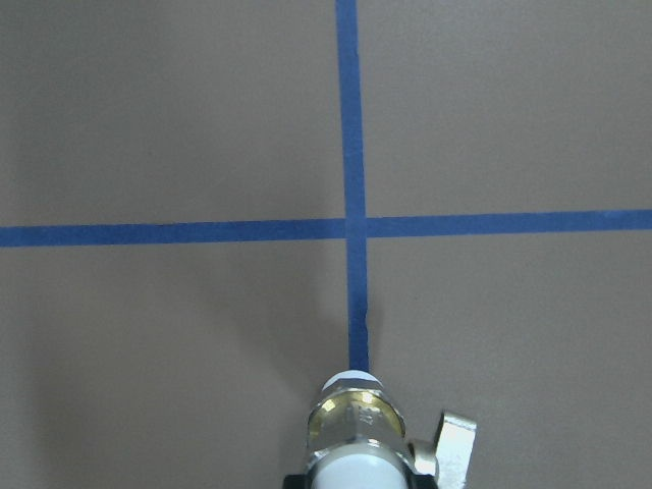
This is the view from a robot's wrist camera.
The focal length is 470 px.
What depth would a depth sensor at the camera report for the blue tape crossing seen at column 351, row 226? Measure in inches.
=> 9
Give the depth of the point at column 47, row 438 relative to the camera. Measure in inches.
=> 10
Estimate the distance between the camera and the point at column 384, row 97. Measure in inches.
=> 9
The point at column 9, row 66 — depth? Measure in inches.
=> 9
How far off is the point at column 88, row 67 from whoever took this picture? Measure in inches.
=> 9
What's the z-distance of the point at column 333, row 62 from the camera? Measure in inches.
=> 9
What is the distance between the camera and the point at column 598, row 211? Measure in inches.
=> 9
what is distance between the point at column 71, row 201 and the blue tape crossing seen at column 351, row 226
Measure in inches.
=> 5
